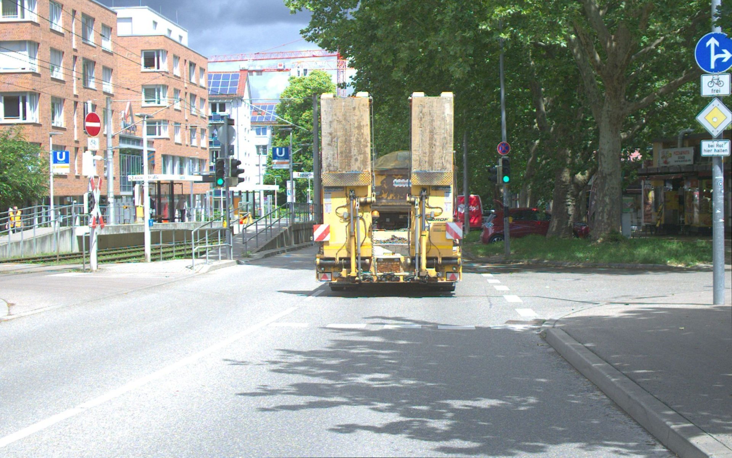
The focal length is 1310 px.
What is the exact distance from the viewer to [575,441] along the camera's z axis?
869cm

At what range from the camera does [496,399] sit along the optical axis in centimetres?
1072

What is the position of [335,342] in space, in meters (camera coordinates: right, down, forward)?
(-0.33, 1.39, 15.47)

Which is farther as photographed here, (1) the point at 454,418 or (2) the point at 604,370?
(2) the point at 604,370

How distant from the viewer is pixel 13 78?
71.5 m

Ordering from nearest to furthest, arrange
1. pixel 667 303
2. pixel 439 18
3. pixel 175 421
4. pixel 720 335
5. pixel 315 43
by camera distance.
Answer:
pixel 175 421
pixel 720 335
pixel 667 303
pixel 315 43
pixel 439 18

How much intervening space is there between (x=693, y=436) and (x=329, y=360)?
232 inches

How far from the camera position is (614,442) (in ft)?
28.8

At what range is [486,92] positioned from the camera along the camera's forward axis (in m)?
54.2

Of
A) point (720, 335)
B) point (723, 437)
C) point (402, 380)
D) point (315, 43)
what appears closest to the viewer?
point (723, 437)

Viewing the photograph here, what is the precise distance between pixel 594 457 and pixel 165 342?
789cm

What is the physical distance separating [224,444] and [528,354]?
6.11 m

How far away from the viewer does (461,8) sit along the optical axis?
1246 inches

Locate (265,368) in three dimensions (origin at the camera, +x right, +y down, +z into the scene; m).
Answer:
(-0.95, 1.39, 12.74)

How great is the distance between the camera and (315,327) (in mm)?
17127

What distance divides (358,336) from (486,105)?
3531cm

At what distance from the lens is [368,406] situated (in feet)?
33.6

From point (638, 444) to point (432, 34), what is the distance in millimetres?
25465

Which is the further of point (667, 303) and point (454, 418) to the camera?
point (667, 303)

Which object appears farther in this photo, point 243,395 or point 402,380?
point 402,380

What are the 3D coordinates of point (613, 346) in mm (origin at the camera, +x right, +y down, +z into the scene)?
(2585, 1256, 13532)

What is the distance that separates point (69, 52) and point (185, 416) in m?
69.7

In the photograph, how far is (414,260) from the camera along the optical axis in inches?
877
